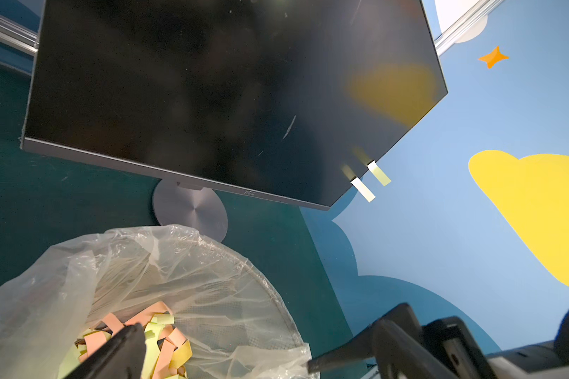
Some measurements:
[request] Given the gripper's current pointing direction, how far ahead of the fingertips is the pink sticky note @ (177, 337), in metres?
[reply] ~0.112 m.
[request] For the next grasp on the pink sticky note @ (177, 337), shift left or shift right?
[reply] Left.
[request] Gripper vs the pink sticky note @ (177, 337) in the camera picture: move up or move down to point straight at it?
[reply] Down.
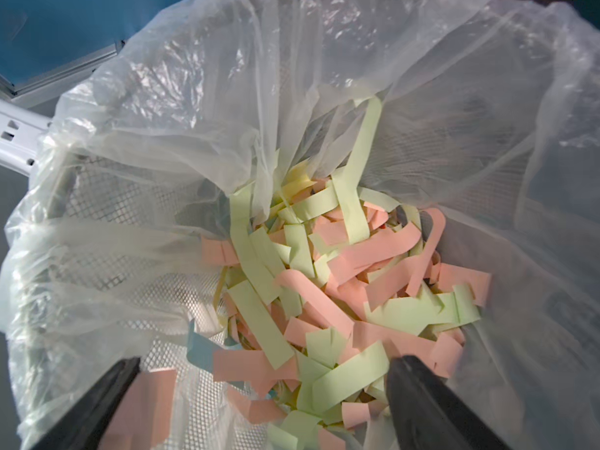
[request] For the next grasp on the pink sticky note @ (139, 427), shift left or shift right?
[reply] Left.
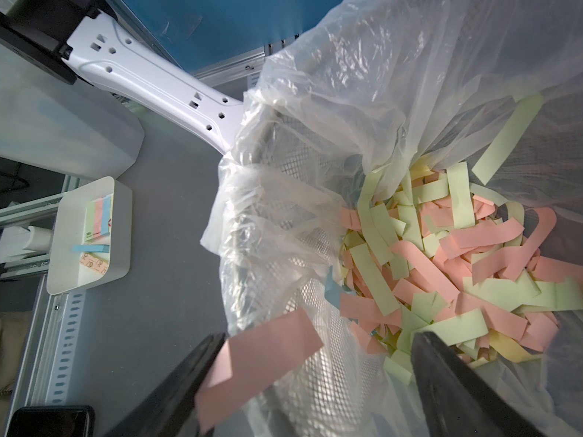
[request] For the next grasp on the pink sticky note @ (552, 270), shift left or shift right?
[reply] Right.
